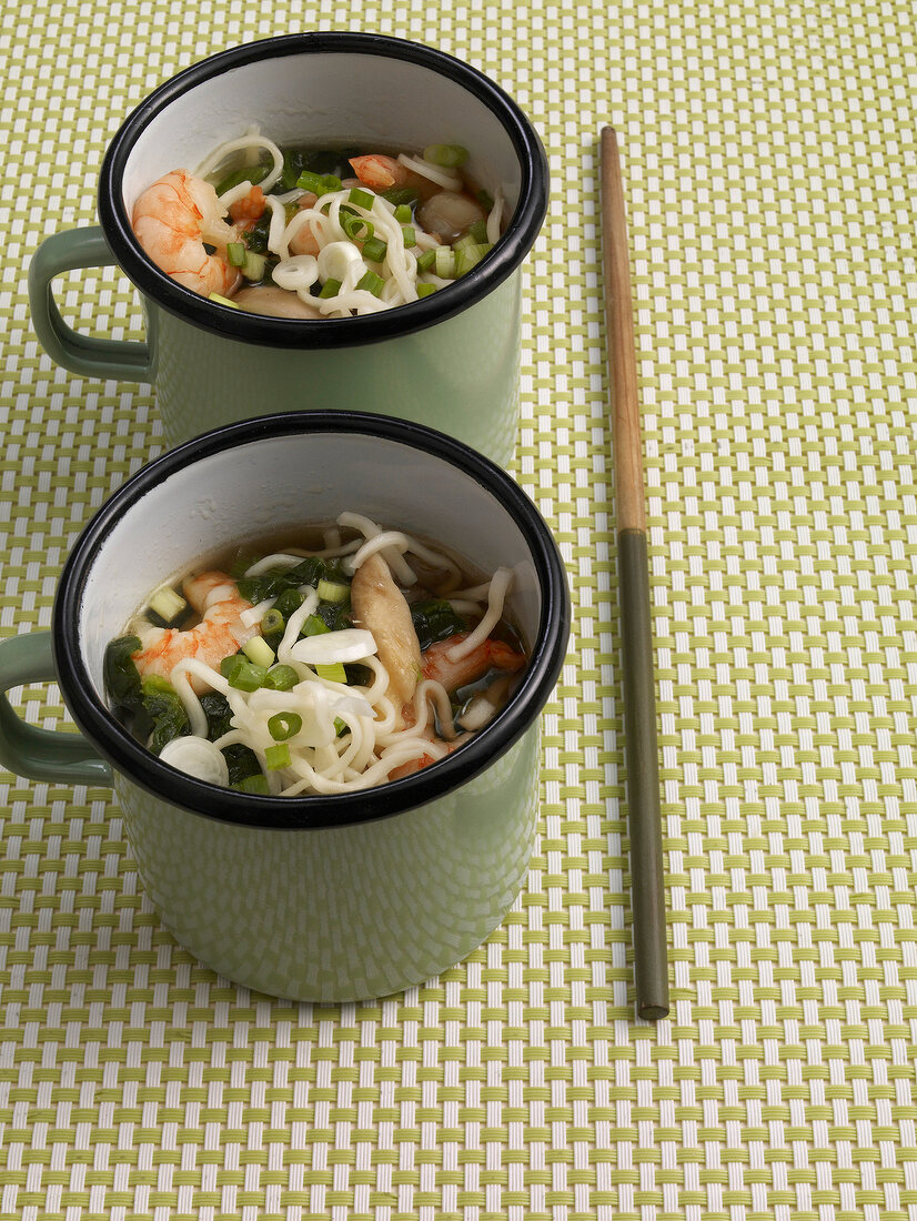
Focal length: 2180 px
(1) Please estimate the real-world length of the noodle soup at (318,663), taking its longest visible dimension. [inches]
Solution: 3
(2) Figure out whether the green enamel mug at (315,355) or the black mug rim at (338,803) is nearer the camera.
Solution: black mug rim
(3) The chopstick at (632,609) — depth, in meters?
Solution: 0.44
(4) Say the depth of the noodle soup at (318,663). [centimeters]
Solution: 39
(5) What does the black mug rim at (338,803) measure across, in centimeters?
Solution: 8
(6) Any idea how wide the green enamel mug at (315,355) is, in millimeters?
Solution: 103
